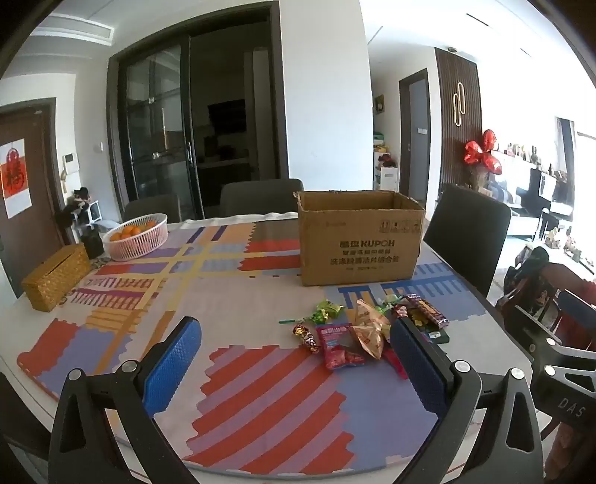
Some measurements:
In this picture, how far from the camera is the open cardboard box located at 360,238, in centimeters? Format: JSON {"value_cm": 38.6}
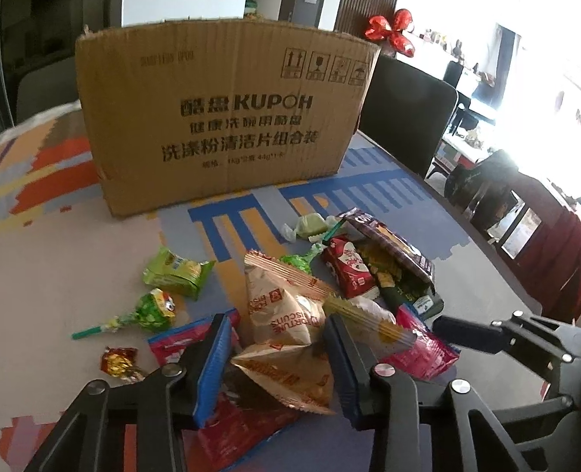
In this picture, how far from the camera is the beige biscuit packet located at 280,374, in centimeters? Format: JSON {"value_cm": 10.9}
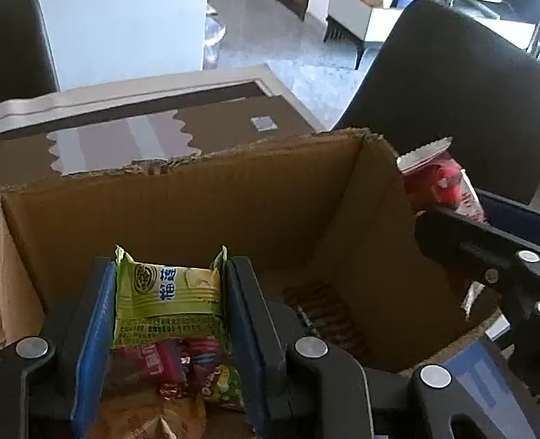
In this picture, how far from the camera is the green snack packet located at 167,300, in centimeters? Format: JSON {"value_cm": 11.3}
